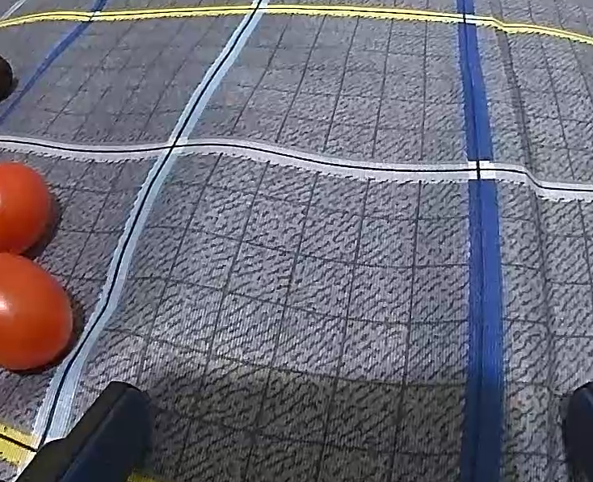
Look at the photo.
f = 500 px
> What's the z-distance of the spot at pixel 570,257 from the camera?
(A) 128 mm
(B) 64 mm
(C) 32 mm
A
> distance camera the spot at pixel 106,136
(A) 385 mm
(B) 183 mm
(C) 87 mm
B
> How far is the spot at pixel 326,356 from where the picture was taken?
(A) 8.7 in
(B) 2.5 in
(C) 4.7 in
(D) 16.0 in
C
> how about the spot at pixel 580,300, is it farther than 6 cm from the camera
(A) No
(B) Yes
B
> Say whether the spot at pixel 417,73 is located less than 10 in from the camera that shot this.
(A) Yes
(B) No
A
